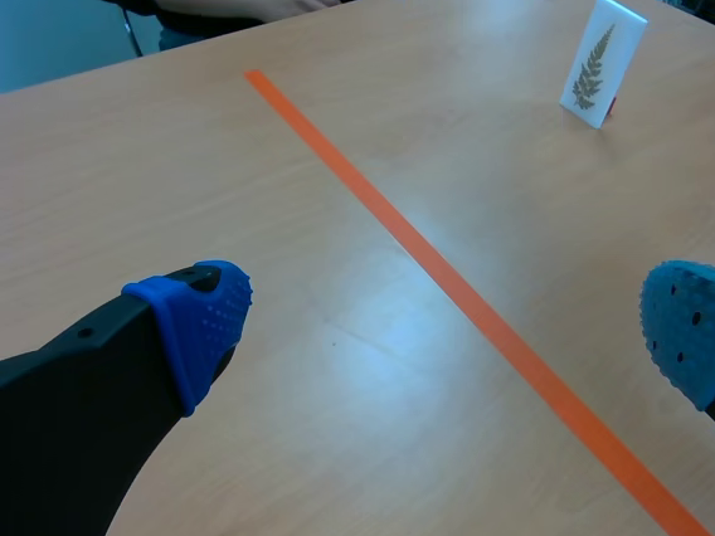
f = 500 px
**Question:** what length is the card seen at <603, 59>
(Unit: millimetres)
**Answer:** 111 mm.

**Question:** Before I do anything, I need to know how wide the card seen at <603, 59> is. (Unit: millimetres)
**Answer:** 54 mm.

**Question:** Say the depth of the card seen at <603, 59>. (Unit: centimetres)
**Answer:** 47.8 cm.

